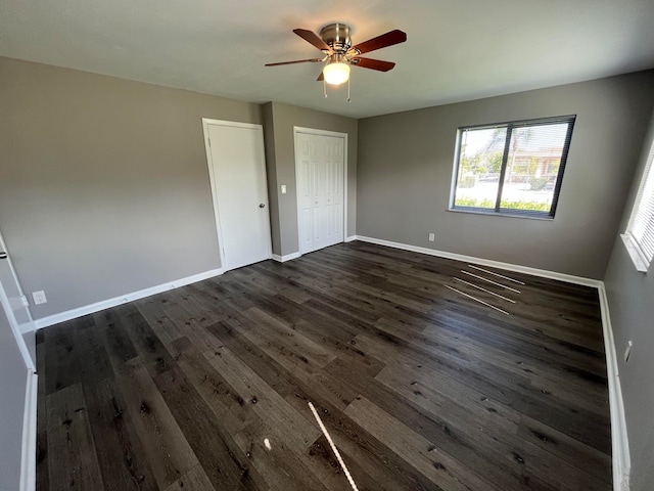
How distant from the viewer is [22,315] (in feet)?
7.25

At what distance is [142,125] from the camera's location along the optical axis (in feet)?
9.49

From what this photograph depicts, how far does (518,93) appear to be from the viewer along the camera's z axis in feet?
11.0

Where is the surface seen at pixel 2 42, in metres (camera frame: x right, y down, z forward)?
(-2.40, -1.50, 1.91)

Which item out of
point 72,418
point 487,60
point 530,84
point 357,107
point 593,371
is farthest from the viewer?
point 357,107

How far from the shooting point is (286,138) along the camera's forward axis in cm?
400

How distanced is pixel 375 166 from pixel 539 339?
147 inches

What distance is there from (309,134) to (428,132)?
1968mm

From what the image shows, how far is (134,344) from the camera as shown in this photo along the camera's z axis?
2326 millimetres

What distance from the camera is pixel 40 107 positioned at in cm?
233

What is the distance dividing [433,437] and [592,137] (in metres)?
3.71

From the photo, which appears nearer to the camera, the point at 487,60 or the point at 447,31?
the point at 447,31

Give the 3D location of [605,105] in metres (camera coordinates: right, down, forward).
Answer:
(3.09, -1.55, 2.87)

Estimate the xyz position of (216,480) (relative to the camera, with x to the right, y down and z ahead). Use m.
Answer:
(-0.55, 1.17, 1.29)

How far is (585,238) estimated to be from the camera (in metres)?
3.20

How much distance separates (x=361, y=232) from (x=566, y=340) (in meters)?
3.79

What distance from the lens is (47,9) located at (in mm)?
1562

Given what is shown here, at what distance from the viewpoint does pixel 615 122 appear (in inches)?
112

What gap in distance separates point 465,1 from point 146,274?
3908 millimetres

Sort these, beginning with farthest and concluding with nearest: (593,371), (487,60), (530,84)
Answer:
(530,84) → (487,60) → (593,371)

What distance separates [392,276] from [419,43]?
2640 mm

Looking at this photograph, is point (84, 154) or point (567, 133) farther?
point (567, 133)

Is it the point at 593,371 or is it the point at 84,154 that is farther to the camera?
the point at 84,154
